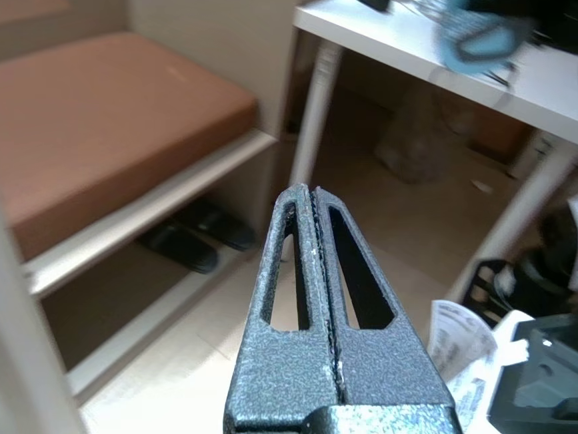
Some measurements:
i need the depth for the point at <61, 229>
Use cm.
66.6

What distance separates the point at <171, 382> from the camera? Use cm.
98.5

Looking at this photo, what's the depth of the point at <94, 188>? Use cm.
68.7

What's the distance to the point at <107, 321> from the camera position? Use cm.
98.8

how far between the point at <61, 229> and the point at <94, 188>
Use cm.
8.2

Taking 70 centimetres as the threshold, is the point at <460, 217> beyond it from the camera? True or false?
True.

